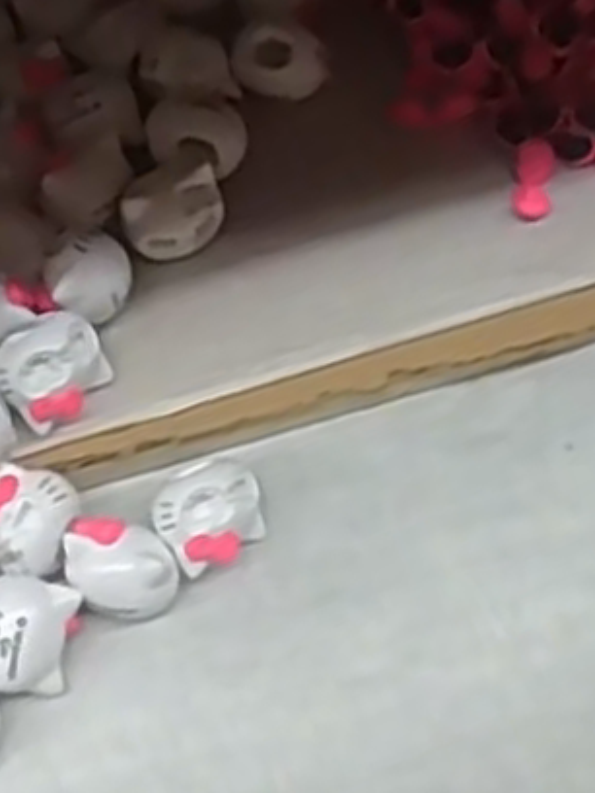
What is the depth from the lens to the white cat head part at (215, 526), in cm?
30.7
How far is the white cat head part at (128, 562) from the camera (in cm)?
30.2
